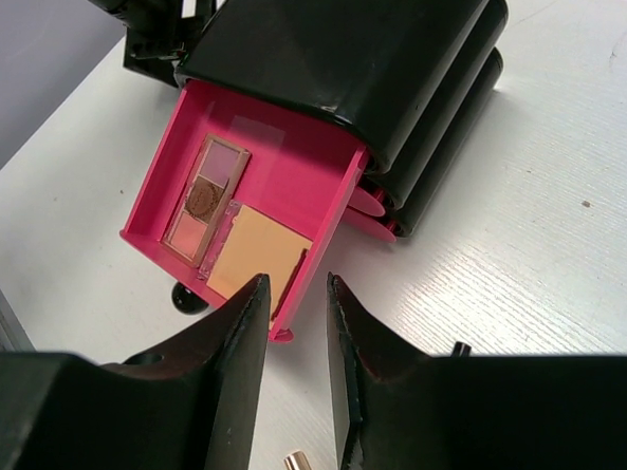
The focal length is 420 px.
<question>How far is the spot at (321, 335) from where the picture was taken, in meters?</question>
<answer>~0.389 meters.</answer>
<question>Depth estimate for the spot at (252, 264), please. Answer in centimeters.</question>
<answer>~29.5 centimeters.</answer>
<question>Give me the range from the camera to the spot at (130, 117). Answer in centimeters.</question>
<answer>~60.3 centimeters.</answer>
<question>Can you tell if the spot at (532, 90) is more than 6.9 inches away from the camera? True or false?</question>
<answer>True.</answer>
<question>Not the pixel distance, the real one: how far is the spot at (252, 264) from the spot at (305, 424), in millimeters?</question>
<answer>~166 millimeters.</answer>
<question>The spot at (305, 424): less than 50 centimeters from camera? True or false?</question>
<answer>True.</answer>
